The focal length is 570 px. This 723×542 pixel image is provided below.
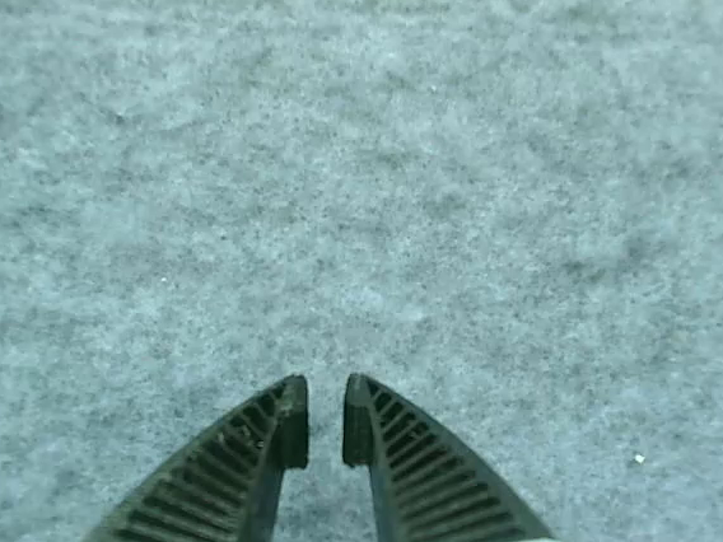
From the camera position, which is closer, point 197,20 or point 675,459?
point 675,459

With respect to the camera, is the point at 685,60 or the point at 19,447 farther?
the point at 685,60

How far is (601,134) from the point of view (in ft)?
0.535

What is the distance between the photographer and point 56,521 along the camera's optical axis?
13.9 cm

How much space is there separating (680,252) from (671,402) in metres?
0.040

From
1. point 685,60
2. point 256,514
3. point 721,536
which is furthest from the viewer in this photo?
point 685,60

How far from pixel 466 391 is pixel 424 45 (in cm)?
9.9

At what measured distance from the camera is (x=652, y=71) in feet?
0.551

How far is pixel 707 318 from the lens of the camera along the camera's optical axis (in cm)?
15.2

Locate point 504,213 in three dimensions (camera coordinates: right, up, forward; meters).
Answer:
(0.039, 0.016, 0.158)

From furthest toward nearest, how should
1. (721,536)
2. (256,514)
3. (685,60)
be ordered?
1. (685,60)
2. (721,536)
3. (256,514)

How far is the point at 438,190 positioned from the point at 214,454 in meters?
0.093

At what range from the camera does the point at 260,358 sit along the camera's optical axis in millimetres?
148

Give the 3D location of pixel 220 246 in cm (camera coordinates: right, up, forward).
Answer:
(-3.8, 0.7, 15.4)

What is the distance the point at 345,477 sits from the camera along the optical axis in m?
0.142

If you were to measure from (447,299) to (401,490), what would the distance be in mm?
69

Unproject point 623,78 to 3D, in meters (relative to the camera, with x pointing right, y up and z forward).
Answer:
(0.075, 0.055, 0.167)

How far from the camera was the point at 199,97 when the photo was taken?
0.164m

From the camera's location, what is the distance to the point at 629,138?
0.535 feet

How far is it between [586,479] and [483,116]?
10.0cm

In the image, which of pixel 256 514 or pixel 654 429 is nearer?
pixel 256 514

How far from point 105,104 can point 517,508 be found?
14.7 cm

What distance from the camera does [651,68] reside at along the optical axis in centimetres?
16.8
